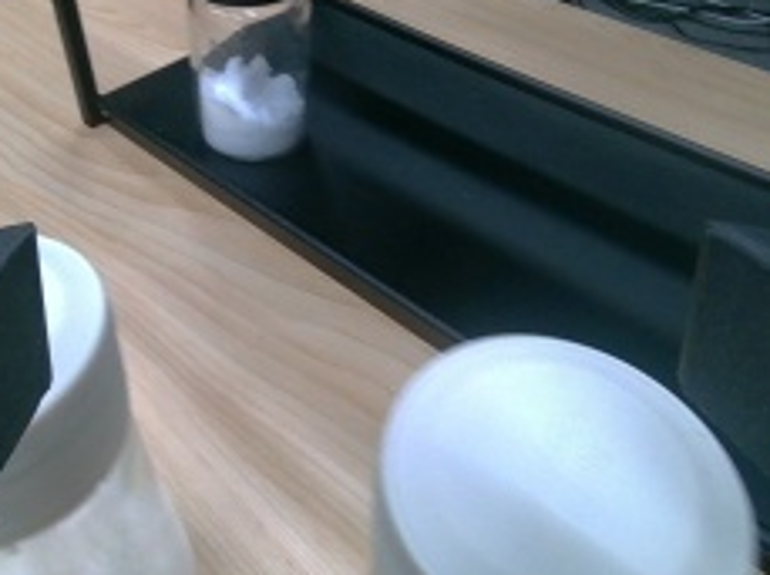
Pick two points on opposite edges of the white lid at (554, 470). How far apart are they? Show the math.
Actual size ≈ 5.4 cm
Edges: (381, 470), (734, 470)
Apparent size = 734 - 381 = 353 px
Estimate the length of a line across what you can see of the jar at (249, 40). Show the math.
Actual size ≈ 5.5 cm
Edges: (189, 40), (307, 40)
Apparent size = 307 - 189 = 118 px
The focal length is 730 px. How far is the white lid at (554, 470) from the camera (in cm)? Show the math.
Depth = focal length * actual size / apparent size = 730 * 5.4 / 353 = 11.2 cm
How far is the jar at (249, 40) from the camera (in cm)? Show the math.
Depth = focal length * actual size / apparent size = 730 * 5.5 / 118 = 34.0 cm
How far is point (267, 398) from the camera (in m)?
0.279
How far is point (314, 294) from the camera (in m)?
0.320
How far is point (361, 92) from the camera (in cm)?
42.1
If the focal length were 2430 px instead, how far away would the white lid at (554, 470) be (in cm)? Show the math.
Depth = focal length * actual size / apparent size = 2430 * 5.4 / 353 = 37.2 cm
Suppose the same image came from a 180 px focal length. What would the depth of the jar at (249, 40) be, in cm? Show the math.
Depth = focal length * actual size / apparent size = 180 * 5.5 / 118 = 8.4 cm
